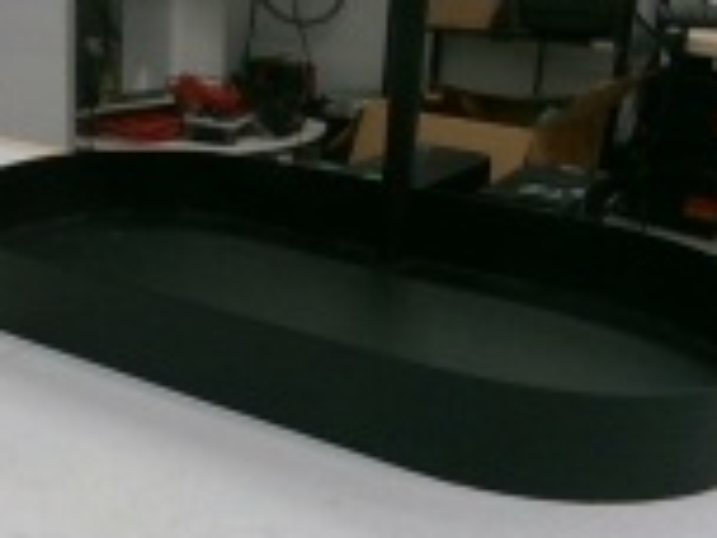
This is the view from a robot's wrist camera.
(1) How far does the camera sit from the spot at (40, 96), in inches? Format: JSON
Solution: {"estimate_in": 107.8}
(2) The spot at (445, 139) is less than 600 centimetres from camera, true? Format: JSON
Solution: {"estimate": true}
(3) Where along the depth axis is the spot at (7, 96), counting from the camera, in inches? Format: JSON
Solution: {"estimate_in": 104.2}
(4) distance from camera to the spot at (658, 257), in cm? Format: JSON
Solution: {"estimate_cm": 38.1}
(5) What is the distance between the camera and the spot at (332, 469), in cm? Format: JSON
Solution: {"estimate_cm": 26.8}
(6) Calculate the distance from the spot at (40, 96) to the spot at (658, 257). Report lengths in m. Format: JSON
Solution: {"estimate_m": 2.595}
